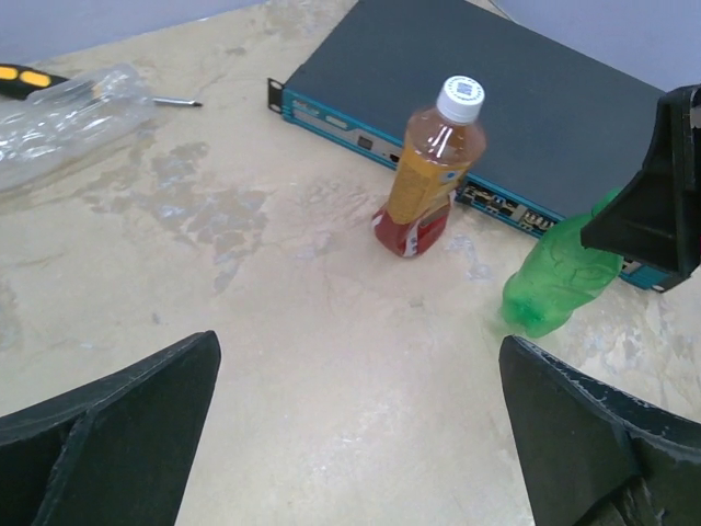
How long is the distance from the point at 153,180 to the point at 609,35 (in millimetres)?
637

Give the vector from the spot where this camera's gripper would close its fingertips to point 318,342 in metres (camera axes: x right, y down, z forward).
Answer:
(-0.030, 0.044, 0.266)

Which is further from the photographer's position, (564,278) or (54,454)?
(564,278)

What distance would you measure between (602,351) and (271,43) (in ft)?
1.700

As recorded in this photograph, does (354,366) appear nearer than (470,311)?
Yes

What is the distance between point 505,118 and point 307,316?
0.315m

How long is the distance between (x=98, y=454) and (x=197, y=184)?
16.34 inches

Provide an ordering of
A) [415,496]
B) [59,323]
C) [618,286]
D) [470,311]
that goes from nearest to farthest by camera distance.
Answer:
[415,496], [59,323], [470,311], [618,286]

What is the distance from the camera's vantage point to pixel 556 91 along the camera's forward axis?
0.558 m

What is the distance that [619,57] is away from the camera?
0.650 metres

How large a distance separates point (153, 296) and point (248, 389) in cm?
11.5

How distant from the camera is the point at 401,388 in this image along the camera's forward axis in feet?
1.326

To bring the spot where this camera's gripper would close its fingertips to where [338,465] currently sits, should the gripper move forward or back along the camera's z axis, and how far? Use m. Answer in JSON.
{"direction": "forward", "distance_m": 0.220}

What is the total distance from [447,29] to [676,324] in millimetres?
437

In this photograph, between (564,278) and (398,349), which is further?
(398,349)

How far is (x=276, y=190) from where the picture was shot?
48.5cm

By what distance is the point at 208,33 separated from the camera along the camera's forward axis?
1.910 ft

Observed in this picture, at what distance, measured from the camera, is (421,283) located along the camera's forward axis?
1.498ft

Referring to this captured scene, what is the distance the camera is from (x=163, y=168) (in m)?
0.478

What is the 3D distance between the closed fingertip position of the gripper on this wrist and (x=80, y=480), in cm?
8.2

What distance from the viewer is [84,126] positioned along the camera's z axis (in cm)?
44.3

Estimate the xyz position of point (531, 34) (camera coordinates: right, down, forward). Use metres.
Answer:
(0.239, -0.301, 0.605)

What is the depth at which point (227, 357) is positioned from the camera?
1.303ft

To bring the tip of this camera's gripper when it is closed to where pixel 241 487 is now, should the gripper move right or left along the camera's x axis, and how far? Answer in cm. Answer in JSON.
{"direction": "left", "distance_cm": 8.3}

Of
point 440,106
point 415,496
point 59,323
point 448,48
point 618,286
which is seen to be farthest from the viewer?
point 448,48

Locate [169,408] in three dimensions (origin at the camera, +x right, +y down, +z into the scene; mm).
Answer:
(-44, 35, 116)

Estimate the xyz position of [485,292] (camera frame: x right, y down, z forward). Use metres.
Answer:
(0.135, 0.029, 0.462)
